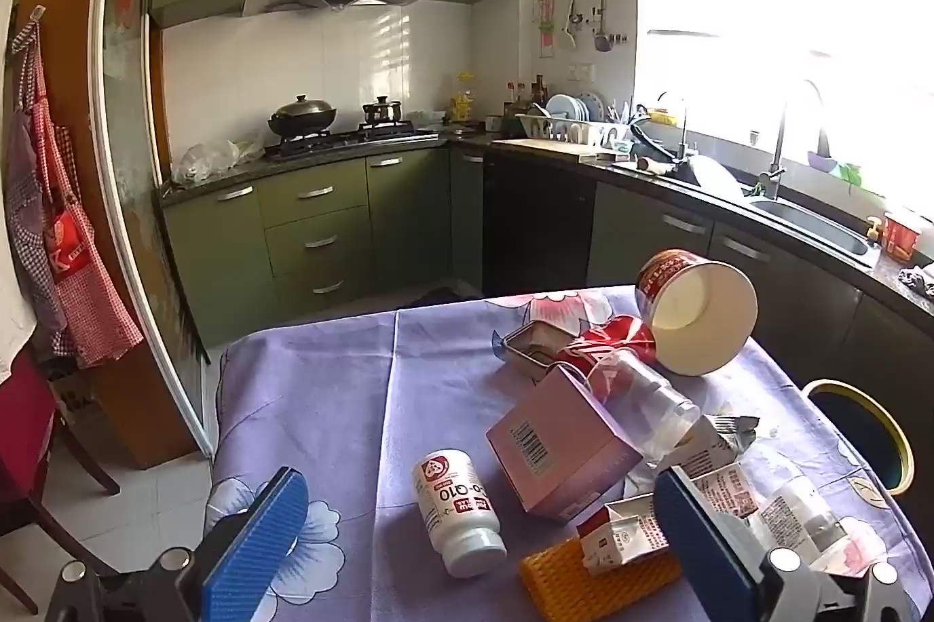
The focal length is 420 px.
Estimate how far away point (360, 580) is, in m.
0.246
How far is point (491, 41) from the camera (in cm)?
181.9
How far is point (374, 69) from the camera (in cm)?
177.7
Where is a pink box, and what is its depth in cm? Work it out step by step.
Location: (560, 449)
Edge pixels: (514, 486), (603, 408)
Span in pixels = √((603 − 514)² + (486 − 408)²) = 118 px
True span ≈ 7.9 cm
Depth = focal length × true span / span in pixels = 420 × 7.9 / 118 = 28.1 cm
